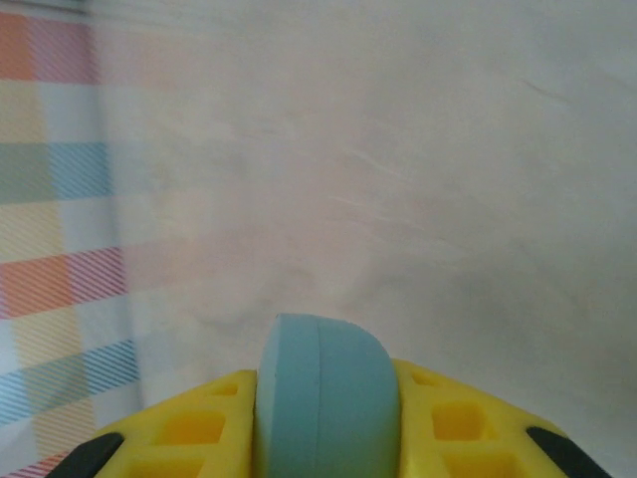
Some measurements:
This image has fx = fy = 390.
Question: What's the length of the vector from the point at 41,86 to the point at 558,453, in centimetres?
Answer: About 72.6 centimetres.

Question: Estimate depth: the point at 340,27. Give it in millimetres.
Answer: Estimated at 139 millimetres.

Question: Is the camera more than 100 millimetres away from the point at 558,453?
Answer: No

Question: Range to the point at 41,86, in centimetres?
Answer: About 57.3 centimetres.

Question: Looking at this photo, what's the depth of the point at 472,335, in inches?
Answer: 4.5 inches, roughly.

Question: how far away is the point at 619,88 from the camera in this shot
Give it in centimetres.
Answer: The camera is 7.8 centimetres from the point at 619,88.

